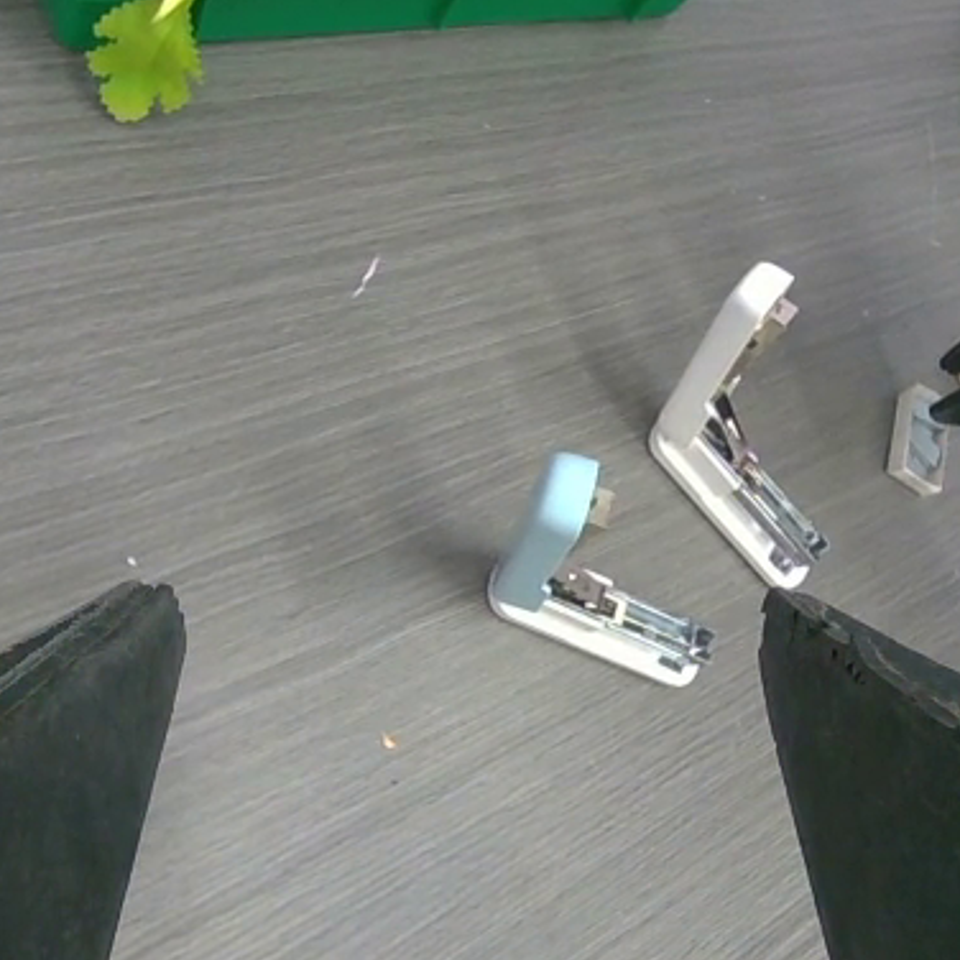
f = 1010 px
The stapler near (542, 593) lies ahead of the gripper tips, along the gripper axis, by 13.1 cm.
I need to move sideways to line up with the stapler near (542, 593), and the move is 2.4 cm to the right.
